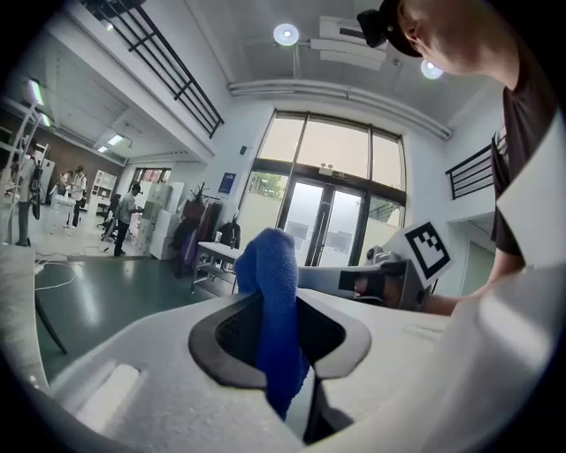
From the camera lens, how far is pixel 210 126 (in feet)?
8.593

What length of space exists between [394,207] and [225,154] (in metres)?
3.910

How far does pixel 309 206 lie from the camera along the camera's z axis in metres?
2.606

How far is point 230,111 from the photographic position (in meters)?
2.950

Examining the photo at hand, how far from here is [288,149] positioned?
284.5 cm

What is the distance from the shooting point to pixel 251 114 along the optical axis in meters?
2.834

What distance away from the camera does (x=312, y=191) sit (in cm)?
263.9

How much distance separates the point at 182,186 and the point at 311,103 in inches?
141.40

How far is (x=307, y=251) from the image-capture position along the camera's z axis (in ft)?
8.203

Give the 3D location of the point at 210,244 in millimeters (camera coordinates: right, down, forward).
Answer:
(-1007, 283, 1782)

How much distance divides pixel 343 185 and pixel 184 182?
371.7 cm

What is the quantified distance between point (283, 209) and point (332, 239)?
3.694ft

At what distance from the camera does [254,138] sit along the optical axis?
2.688 meters

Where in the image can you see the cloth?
(271, 284)

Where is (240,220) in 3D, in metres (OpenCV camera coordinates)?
(-0.864, -0.090, 2.805)
